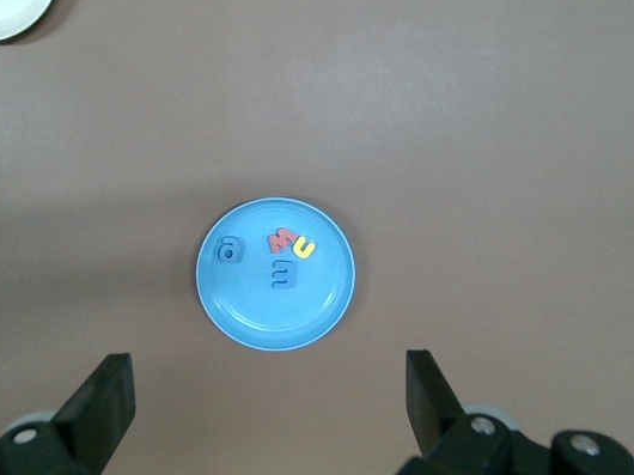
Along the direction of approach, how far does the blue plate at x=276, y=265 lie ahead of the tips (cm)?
Around 42.1 cm.

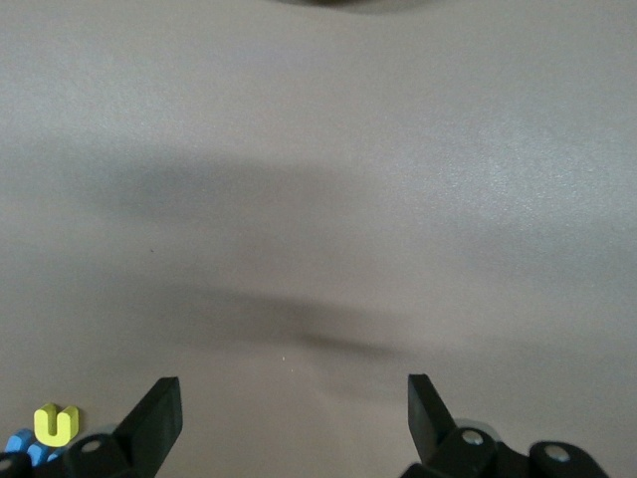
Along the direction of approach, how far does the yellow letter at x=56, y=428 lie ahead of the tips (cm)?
Around 7.2 cm.

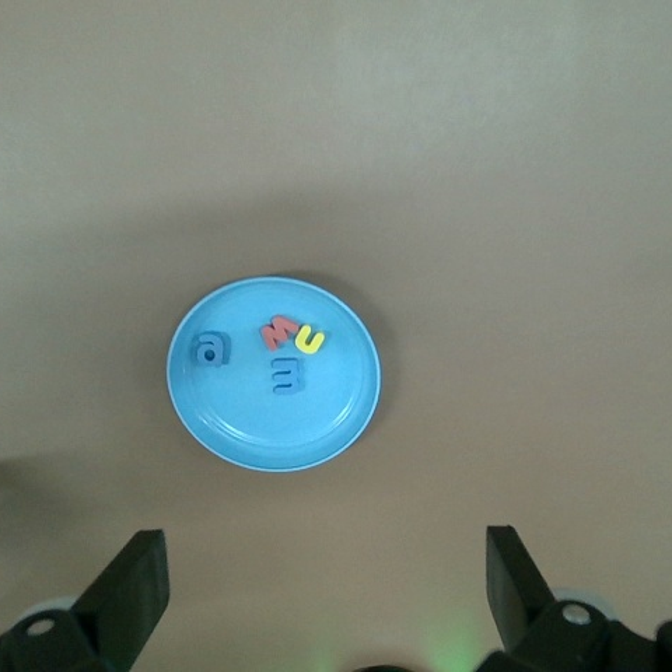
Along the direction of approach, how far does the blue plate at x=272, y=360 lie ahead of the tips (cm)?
Around 35.5 cm.

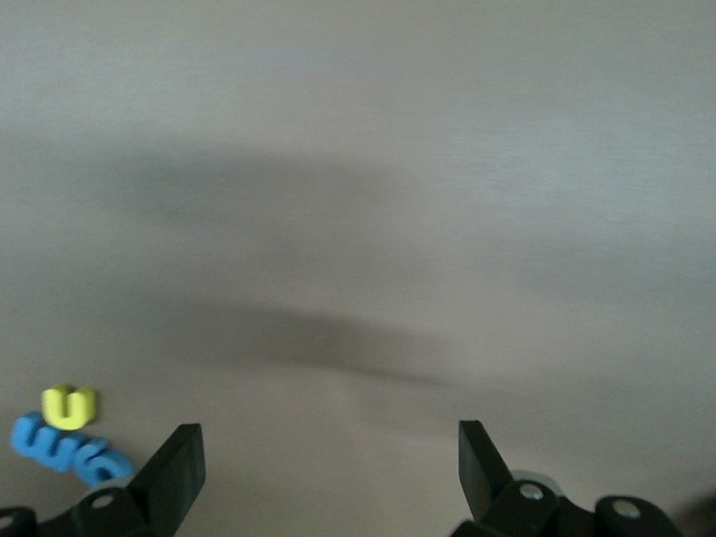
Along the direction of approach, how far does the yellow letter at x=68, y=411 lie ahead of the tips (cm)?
Around 8.2 cm.

